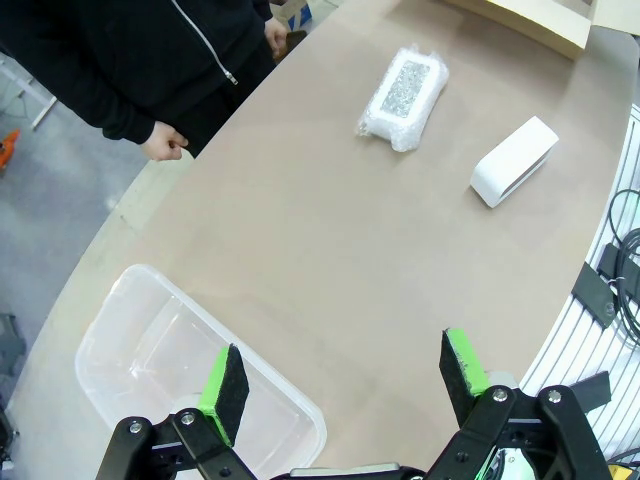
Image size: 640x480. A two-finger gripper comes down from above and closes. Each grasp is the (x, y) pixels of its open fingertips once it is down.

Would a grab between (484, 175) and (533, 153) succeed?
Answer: No

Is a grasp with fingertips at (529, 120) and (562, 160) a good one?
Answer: No

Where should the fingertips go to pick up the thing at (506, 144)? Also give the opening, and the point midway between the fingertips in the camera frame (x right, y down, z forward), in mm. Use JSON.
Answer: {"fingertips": [[496, 144], [532, 180]], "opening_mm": 70, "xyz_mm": [262, -111, 428]}

